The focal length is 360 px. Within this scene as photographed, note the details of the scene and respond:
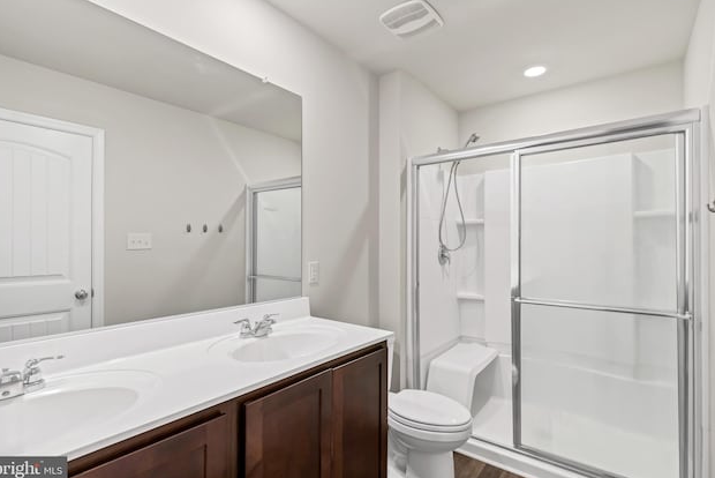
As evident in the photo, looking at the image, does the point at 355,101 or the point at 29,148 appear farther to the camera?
the point at 355,101

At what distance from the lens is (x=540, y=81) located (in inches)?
103

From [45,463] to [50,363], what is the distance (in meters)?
0.53

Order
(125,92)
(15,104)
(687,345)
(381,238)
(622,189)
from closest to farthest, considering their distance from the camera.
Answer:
(15,104)
(125,92)
(687,345)
(622,189)
(381,238)

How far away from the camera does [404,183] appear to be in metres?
2.46

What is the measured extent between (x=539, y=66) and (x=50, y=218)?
8.97ft

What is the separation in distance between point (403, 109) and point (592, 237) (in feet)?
4.55

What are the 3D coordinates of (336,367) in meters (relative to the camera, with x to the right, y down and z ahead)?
(-0.08, 0.46, 1.30)

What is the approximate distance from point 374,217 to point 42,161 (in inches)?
68.3

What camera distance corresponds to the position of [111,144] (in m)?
1.25

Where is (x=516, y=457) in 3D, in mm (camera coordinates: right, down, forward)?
(906, 1248, 2074)

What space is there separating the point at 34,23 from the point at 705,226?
8.60ft

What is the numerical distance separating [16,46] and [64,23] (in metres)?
0.17

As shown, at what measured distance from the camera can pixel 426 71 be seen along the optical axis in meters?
2.44

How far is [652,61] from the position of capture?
2.33 meters

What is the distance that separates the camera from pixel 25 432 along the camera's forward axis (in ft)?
2.74

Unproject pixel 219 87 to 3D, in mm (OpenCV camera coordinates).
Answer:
(-607, -668, 1582)

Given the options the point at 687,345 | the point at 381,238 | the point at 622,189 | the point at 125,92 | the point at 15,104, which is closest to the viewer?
the point at 15,104

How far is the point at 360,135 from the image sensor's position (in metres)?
2.32

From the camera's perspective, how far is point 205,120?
1.54 metres

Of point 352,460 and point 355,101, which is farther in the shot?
point 355,101

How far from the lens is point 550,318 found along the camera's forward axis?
6.93 feet

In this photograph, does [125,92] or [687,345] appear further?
[687,345]
